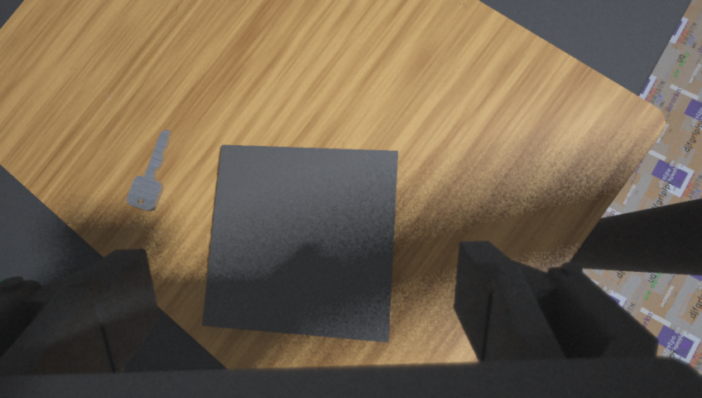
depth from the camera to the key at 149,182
It's roughly 260 millimeters from the lens.
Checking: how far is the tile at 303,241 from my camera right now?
Around 242 millimeters.
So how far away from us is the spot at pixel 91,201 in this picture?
That's 266 millimeters.
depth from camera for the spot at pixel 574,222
It's roughly 231 millimeters from the lens.
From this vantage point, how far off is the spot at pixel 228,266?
245 millimeters, roughly.
